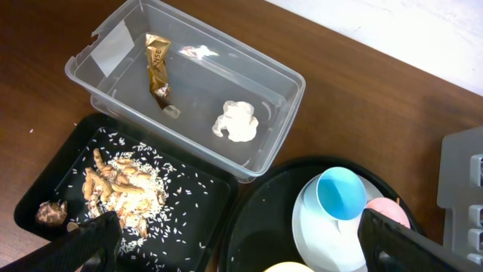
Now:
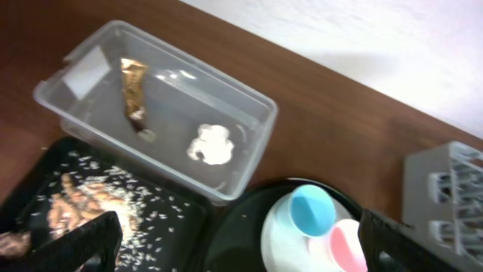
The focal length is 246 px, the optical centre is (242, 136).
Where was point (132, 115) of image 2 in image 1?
[157, 91]
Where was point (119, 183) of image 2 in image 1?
[146, 159]
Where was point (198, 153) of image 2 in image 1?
[223, 130]
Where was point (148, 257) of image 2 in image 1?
[175, 230]
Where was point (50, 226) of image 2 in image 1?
[85, 197]
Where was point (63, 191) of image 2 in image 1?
[95, 165]
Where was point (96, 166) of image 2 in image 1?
[124, 142]
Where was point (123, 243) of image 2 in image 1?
[151, 217]
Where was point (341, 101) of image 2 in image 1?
[373, 78]
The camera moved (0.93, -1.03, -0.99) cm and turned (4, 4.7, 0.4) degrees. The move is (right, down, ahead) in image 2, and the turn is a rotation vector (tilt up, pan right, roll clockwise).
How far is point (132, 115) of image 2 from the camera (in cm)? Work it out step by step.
Match in image 1: (157, 91)
Lens distortion: small
Without the rotation = (157, 91) rotated by (-4, -4.7, -0.4) degrees = (134, 108)
Shift in y = 108 - 115 = -7 px, too small to triangulate
Depth by eye ~ 41.7 cm
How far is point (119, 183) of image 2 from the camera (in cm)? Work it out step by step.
Match in image 1: (146, 159)
Lens distortion: small
Without the rotation = (146, 159) rotated by (-4, -4.7, -0.4) degrees = (121, 178)
Shift in y = 178 - 183 = -5 px, too small to triangulate
Depth by eye ~ 40.4 cm
